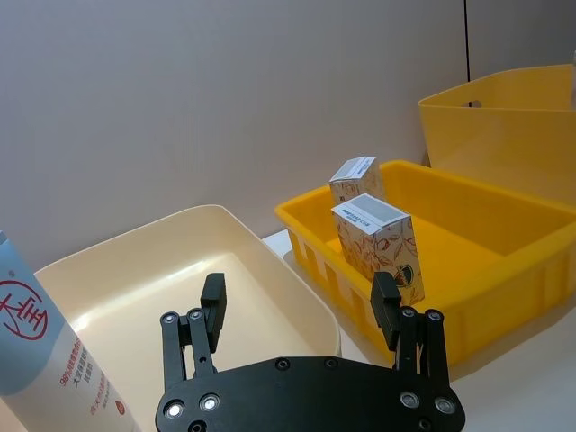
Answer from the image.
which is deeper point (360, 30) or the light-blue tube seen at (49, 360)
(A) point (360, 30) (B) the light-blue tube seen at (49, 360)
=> (A) point (360, 30)
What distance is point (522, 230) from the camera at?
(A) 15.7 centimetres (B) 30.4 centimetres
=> (B) 30.4 centimetres
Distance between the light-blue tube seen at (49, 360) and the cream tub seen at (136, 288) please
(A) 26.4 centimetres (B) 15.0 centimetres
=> (A) 26.4 centimetres
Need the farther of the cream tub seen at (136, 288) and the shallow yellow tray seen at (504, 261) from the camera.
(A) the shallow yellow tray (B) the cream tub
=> (B) the cream tub
